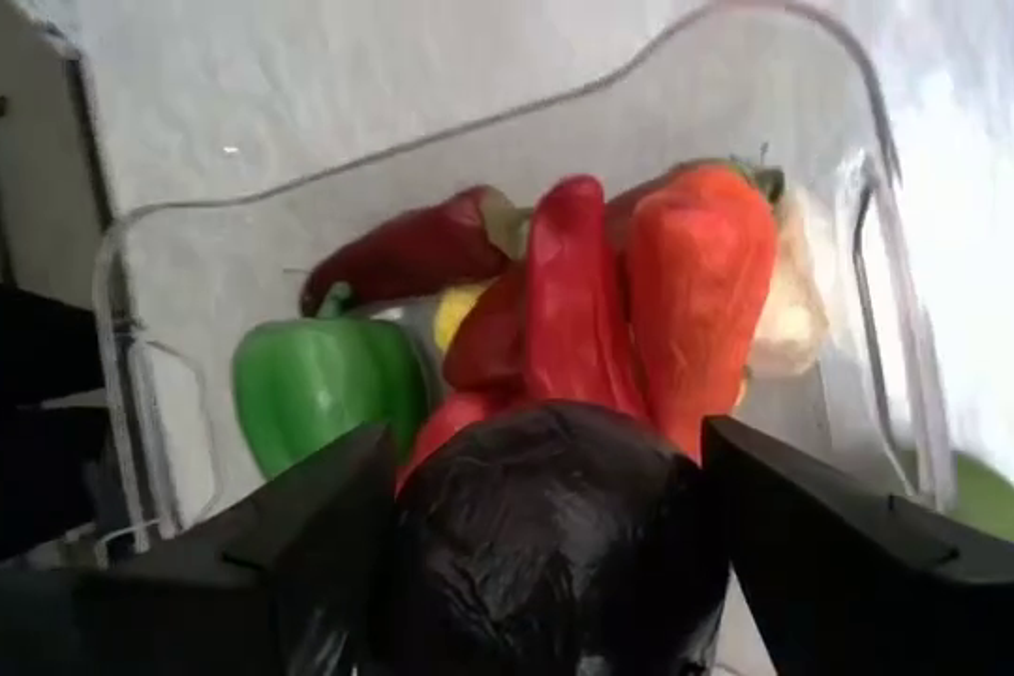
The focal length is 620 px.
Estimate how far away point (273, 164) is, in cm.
32.3
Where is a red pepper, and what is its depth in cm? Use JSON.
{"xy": [429, 252], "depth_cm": 25.6}
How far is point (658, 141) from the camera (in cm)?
24.5
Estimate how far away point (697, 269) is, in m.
0.157
